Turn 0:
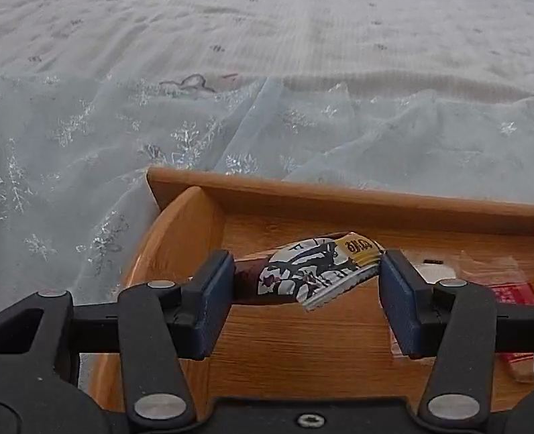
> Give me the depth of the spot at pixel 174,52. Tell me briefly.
Depth: 16.5 in.
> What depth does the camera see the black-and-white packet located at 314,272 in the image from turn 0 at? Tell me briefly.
Around 5.8 in.
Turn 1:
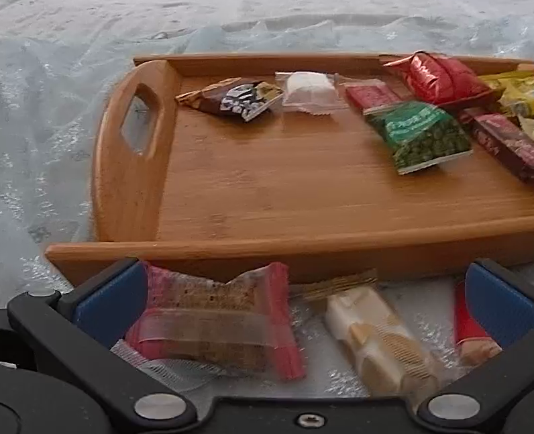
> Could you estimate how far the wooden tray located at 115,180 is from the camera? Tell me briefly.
Around 9.2 in.
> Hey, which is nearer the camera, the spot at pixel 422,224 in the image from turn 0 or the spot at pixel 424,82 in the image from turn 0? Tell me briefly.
The spot at pixel 422,224 in the image from turn 0 is nearer.
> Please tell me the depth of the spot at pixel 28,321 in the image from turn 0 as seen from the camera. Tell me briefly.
Depth: 3.6 in.
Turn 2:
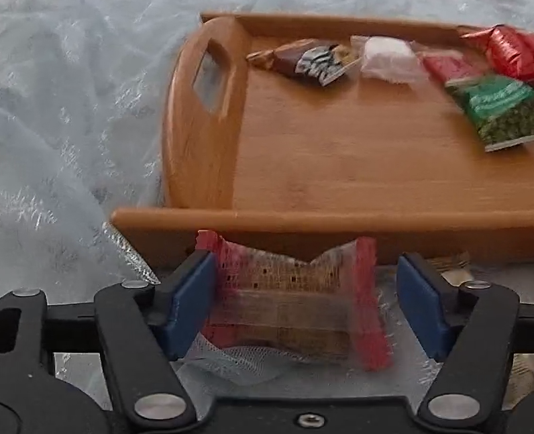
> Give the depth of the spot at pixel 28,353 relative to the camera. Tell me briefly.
Approximately 3.0 in.
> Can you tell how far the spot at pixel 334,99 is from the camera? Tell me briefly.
Estimated at 11.7 in.
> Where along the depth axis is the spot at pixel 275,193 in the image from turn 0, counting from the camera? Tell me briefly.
Estimated at 10.2 in.
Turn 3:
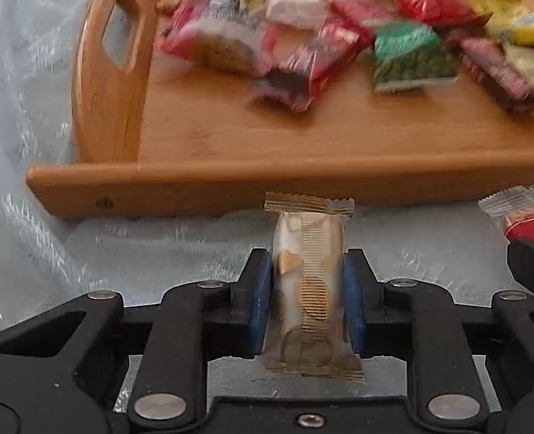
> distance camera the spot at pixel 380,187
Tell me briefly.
The spot at pixel 380,187 sits about 8.2 in away.
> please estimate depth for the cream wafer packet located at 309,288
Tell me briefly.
The cream wafer packet located at 309,288 sits about 5.5 in away.
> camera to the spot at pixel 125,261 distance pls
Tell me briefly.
7.5 in from the camera.
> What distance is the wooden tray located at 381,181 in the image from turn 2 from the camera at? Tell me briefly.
Its depth is about 9.2 in.
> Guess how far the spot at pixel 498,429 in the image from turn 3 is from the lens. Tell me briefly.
Roughly 2.2 in.
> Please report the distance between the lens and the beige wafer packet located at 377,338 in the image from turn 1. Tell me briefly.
Around 6.8 in.
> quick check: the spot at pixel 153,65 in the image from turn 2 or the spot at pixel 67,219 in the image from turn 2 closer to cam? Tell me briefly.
Should be the spot at pixel 67,219 in the image from turn 2.
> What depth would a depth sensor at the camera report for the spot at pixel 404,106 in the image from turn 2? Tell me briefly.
11.5 in or so.
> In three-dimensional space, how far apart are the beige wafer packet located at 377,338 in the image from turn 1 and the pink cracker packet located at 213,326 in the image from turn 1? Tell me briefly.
2.3 in
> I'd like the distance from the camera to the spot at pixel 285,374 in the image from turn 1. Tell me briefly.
It's about 6.9 in away.
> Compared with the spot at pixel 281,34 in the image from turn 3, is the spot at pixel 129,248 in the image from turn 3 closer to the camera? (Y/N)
Y
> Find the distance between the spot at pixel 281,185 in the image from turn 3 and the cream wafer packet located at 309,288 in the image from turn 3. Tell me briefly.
About 2.7 in.
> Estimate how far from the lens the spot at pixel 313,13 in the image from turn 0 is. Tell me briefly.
Somewhere near 21.3 in.
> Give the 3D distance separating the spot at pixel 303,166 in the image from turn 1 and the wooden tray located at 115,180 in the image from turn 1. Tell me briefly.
Around 4.3 in, point to point.
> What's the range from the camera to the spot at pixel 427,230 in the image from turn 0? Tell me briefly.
About 10.5 in.
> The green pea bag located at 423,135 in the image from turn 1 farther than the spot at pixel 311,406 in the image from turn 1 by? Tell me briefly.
Just about 8.3 in.
